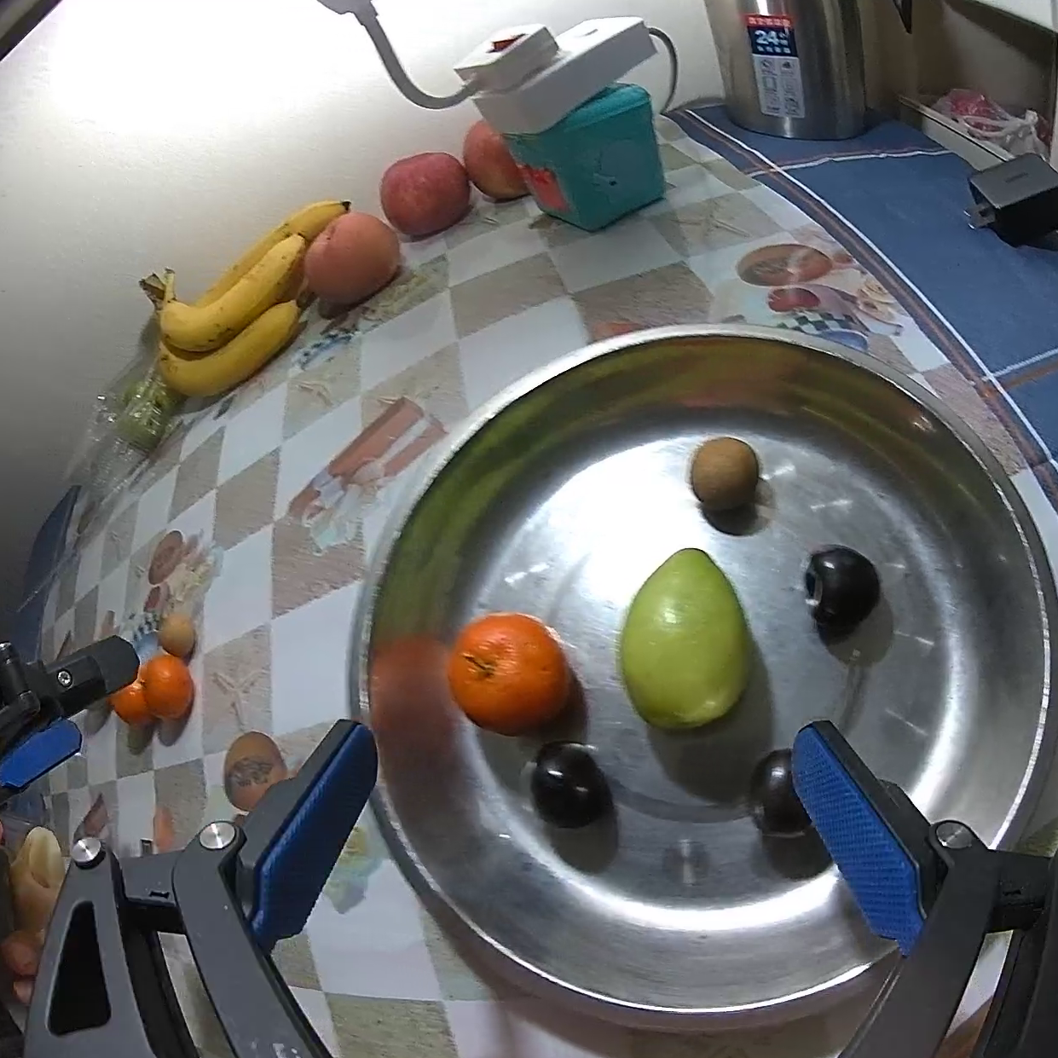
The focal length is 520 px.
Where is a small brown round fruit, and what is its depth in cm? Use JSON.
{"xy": [722, 476], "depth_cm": 17.1}
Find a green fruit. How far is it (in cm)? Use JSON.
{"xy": [685, 633], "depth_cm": 14.0}
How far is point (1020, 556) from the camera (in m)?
0.121
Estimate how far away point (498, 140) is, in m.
0.282
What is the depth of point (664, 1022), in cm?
10.2
